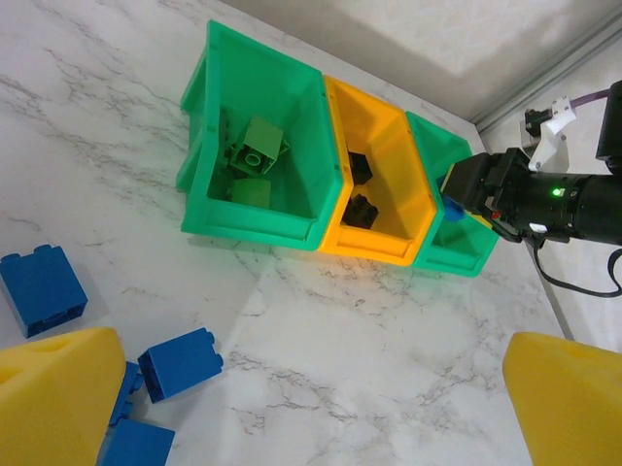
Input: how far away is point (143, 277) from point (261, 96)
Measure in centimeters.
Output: Estimated: 21.5 centimeters.
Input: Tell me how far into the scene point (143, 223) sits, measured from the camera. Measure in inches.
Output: Close to 11.5 inches.
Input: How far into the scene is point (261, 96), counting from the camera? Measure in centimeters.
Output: Approximately 38.6 centimeters.
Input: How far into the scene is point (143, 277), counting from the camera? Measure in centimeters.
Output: Approximately 27.6 centimeters.
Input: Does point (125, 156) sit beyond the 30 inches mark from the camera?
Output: Nope
